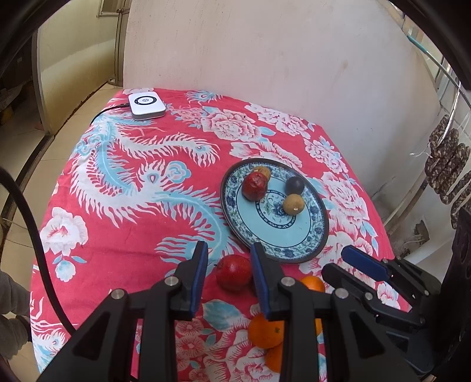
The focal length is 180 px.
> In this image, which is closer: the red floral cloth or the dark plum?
The red floral cloth
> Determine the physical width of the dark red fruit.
2.8 centimeters
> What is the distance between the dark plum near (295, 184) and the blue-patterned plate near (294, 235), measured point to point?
6.6 centimeters
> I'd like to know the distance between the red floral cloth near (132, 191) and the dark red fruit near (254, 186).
13.4 centimeters
